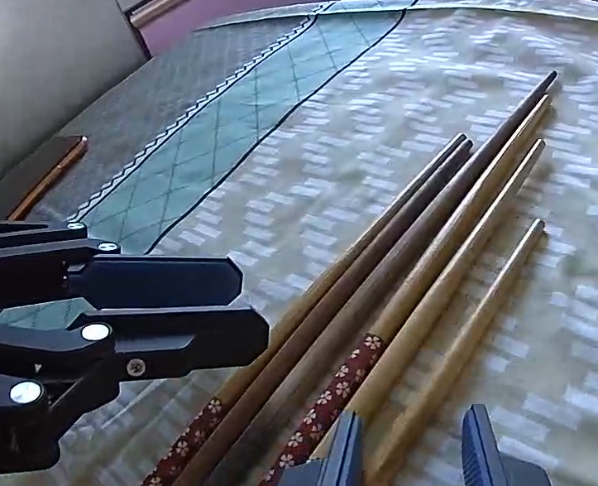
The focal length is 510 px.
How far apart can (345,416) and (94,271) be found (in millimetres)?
96

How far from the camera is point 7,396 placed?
0.296 ft

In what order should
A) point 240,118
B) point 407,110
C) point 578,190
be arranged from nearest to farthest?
1. point 578,190
2. point 407,110
3. point 240,118

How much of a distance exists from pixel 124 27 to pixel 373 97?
0.381 m

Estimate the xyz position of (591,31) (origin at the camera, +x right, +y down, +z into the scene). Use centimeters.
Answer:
(15.7, -12.7, 23.6)

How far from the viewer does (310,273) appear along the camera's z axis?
18.0cm

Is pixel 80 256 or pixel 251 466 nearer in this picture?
pixel 251 466

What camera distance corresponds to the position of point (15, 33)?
1.383 ft

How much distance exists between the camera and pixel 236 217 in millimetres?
222

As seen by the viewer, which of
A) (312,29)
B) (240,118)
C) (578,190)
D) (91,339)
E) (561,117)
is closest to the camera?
(91,339)

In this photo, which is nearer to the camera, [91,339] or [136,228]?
[91,339]

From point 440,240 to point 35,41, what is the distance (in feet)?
1.552

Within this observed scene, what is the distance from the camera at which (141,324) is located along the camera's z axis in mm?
130

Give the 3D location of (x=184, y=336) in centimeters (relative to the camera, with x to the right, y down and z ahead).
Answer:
(-3.1, 2.4, 13.3)

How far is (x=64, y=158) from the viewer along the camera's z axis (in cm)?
35.1

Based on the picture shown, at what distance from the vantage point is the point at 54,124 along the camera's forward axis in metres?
0.479

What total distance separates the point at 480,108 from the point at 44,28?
44.4 centimetres

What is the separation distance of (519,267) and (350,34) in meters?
0.248

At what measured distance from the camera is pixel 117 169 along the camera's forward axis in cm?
31.3

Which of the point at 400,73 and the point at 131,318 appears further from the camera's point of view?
the point at 400,73

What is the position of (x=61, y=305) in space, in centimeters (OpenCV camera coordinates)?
(-11.8, 2.7, 22.9)

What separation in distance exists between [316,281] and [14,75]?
0.442 m

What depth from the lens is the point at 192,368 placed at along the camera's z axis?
0.132m
